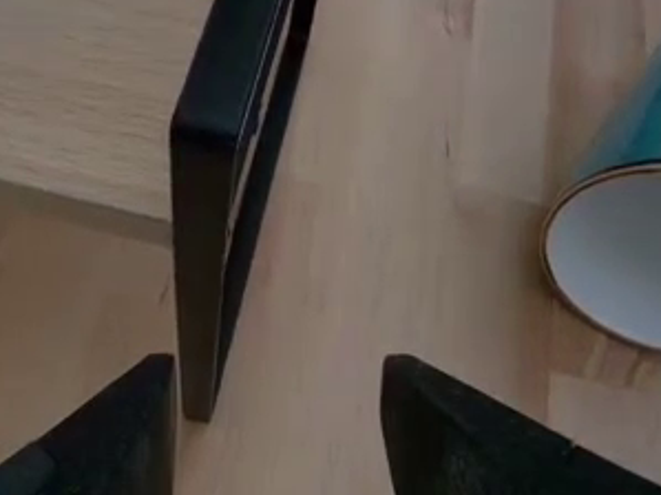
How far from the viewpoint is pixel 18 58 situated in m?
0.15

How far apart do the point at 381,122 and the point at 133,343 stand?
0.521 feet

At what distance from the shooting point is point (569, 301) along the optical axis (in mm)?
316

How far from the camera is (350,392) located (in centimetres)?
28.4

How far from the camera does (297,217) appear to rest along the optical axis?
1.036 ft

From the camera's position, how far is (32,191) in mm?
137

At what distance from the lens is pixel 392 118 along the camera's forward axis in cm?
35.2

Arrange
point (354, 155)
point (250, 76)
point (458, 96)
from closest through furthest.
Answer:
1. point (250, 76)
2. point (354, 155)
3. point (458, 96)

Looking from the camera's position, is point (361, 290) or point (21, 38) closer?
point (21, 38)

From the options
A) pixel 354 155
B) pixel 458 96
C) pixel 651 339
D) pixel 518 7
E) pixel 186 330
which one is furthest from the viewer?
pixel 518 7

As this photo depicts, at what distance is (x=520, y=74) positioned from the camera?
0.38 metres

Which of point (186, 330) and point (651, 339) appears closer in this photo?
point (186, 330)

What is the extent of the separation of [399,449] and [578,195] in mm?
202

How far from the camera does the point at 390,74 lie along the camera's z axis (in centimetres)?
36.4

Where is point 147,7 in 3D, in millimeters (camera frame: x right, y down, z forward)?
(-43, -56, 163)

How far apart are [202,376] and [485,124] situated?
0.690 feet

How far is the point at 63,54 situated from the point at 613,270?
23.5 cm

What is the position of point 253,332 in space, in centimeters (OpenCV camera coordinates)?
(-3.2, 3.4, 28.7)

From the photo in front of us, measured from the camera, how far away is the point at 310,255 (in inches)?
12.16

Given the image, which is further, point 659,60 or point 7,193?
point 659,60

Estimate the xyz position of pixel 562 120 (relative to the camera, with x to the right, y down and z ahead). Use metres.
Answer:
(0.111, -0.062, 0.371)

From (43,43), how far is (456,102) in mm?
246

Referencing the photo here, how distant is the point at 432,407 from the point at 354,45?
30.5cm
